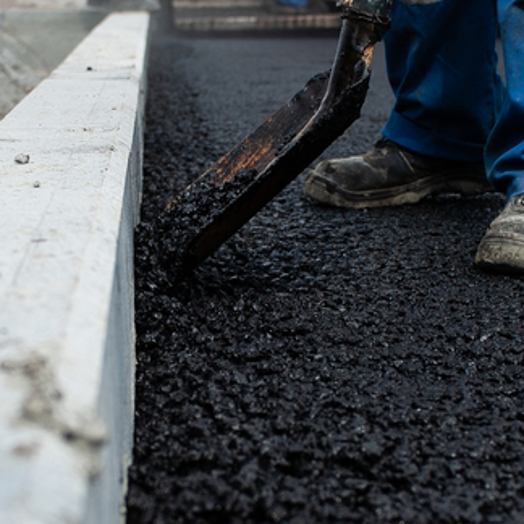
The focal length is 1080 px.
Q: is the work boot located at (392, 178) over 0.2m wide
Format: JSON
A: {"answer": false}
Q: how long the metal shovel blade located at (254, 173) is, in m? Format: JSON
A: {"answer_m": 0.35}
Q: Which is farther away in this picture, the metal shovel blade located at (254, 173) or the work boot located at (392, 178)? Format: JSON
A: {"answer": "work boot"}
